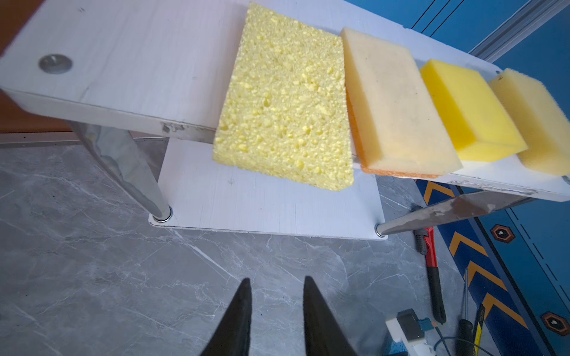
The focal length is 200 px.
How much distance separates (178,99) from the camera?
0.110m

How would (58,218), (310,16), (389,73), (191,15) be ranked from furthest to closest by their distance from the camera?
(58,218) → (310,16) → (389,73) → (191,15)

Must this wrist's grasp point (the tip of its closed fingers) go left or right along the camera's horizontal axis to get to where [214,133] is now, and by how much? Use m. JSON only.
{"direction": "left", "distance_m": 0.037}

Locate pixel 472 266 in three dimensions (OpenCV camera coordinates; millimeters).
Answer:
(573, 254, 590)

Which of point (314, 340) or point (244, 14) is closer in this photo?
point (314, 340)

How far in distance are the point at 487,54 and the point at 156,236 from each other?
0.891 metres

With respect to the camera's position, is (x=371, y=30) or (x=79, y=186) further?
(x=79, y=186)

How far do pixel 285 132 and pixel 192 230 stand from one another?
0.367 meters

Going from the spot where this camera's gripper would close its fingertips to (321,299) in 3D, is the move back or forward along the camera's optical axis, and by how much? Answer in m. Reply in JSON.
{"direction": "back", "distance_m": 0.018}

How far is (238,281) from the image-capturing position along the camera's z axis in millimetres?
392

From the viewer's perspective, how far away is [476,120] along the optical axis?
16.0 cm

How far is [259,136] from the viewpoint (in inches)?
3.93

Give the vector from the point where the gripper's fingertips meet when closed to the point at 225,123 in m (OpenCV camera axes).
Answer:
(-0.026, -0.074, 0.001)

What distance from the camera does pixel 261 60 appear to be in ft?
0.397

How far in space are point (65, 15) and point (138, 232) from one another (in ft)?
1.166

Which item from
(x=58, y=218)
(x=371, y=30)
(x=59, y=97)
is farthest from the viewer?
(x=58, y=218)

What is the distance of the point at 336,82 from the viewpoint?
0.138 meters

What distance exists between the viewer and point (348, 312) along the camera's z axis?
0.429 meters

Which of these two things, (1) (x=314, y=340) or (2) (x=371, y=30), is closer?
(1) (x=314, y=340)

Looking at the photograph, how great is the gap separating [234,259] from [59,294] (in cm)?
27.1

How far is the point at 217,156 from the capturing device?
0.091 meters

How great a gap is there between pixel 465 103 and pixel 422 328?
0.318 m

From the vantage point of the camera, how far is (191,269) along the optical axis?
37.7 centimetres

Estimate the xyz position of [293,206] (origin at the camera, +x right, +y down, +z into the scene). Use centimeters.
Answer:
(3.1, 6.3, 41.9)

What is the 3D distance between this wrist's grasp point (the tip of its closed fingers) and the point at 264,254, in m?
0.348

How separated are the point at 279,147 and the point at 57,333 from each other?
44.7 centimetres

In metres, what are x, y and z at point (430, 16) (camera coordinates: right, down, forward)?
(0.320, -0.313, 0.421)
